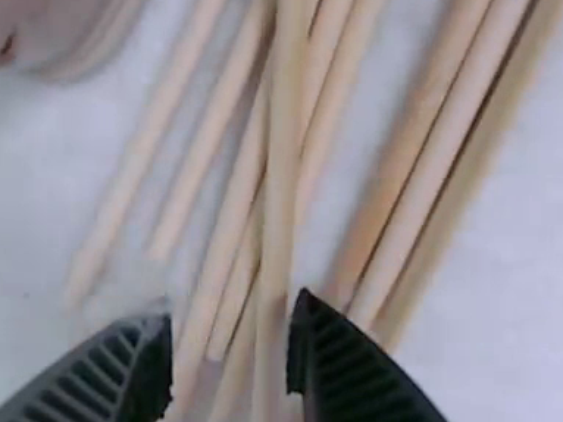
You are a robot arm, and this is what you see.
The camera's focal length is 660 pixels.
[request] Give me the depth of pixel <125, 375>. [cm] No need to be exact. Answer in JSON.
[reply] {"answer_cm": 11}
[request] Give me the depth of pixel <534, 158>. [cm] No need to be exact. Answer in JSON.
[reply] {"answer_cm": 13}
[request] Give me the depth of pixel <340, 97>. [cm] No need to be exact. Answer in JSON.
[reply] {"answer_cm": 14}
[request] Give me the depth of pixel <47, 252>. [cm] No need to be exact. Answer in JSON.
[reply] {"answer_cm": 16}
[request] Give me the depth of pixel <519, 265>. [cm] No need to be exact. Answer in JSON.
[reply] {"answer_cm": 14}
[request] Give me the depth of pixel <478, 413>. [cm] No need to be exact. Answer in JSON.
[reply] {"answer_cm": 15}
